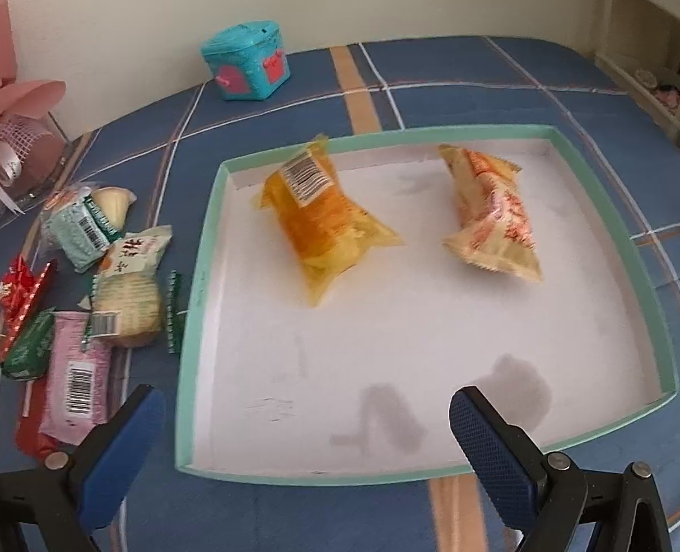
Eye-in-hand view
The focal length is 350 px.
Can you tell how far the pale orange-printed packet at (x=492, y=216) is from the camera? 18.1 cm
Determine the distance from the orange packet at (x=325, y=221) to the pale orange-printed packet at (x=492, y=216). 9.7 cm
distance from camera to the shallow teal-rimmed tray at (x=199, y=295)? 20.4 cm
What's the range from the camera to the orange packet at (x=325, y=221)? 19.6 cm
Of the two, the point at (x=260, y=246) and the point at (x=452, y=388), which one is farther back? the point at (x=260, y=246)
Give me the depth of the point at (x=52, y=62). 32.2 cm
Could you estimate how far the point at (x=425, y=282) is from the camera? 21.4 cm
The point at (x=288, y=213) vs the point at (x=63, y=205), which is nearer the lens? the point at (x=288, y=213)
